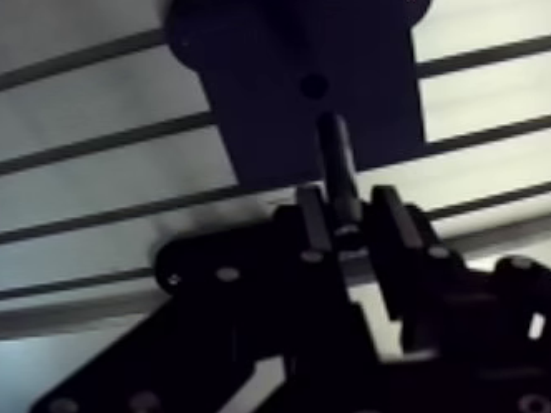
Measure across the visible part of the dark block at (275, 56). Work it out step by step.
Real size ≈ 7.5 cm
Edge pixels: (196, 74), (413, 26)
Size in pixels = √((413 − 196)² + (74 − 26)²) = 222 px
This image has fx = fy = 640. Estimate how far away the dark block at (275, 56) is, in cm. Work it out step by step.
Distance from the camera = focal length × real size ÷ size in pixels = 640 × 7.5 ÷ 222 = 21.6 cm
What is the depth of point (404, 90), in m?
0.219
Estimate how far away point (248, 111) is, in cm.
22.4
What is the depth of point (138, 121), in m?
0.313
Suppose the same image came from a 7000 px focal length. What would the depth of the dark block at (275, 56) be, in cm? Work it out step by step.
Distance from the camera = focal length × real size ÷ size in pixels = 7000 × 7.5 ÷ 222 = 236.5 cm
